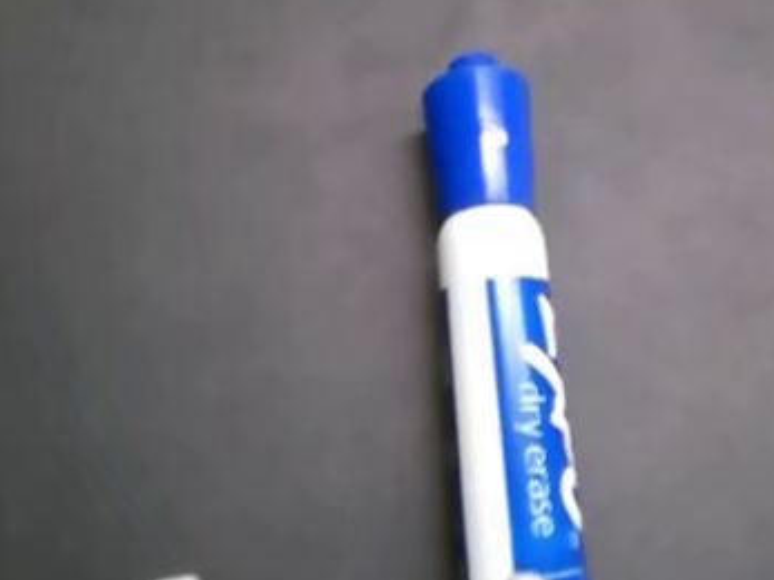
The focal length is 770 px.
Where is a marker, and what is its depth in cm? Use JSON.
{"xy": [509, 393], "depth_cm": 10.8}
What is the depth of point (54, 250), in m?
0.135
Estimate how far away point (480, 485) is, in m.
0.106
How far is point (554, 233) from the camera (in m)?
0.131
